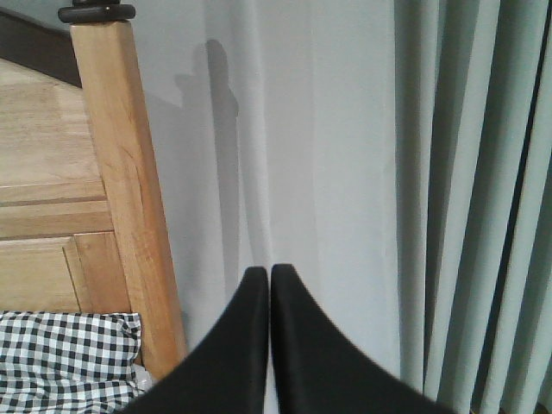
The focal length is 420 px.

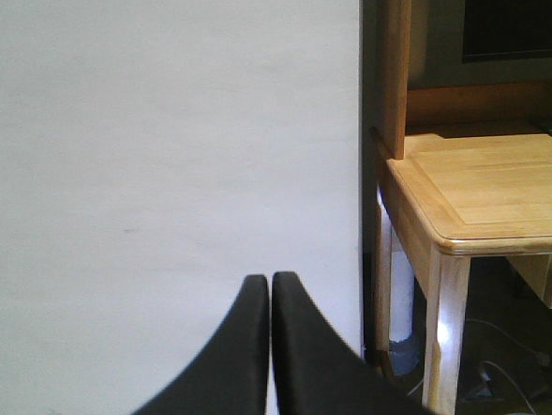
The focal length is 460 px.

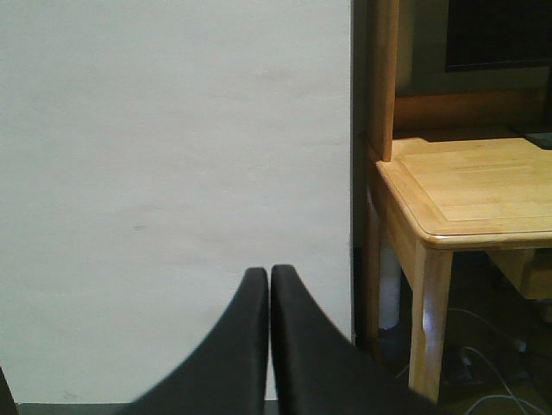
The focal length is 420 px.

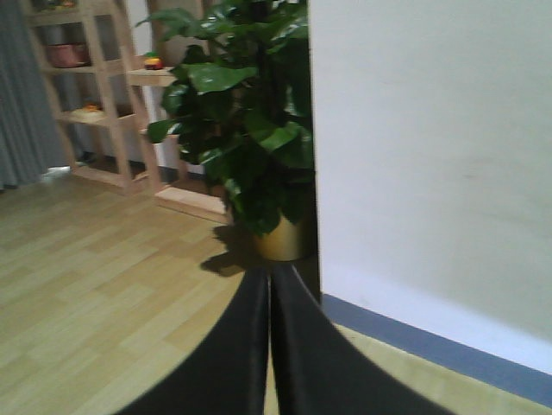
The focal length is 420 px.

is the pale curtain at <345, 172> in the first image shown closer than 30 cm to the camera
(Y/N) N
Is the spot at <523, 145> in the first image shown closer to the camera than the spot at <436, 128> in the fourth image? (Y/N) Y
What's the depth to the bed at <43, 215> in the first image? About 64.9 cm
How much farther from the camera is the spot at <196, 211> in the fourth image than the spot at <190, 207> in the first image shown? 168.2 cm
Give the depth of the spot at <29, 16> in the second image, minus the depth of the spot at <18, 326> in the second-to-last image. -28.7 cm
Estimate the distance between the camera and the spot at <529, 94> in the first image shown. About 71.0 cm
